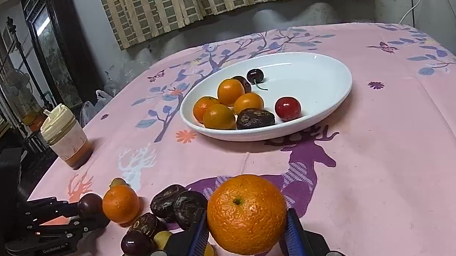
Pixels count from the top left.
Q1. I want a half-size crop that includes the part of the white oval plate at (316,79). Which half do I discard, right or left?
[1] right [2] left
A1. 2

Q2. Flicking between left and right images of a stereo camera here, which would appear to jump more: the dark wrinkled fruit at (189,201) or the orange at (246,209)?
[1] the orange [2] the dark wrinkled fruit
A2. 1

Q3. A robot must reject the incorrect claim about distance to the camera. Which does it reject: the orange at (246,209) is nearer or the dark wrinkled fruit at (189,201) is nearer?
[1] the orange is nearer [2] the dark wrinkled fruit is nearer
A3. 2

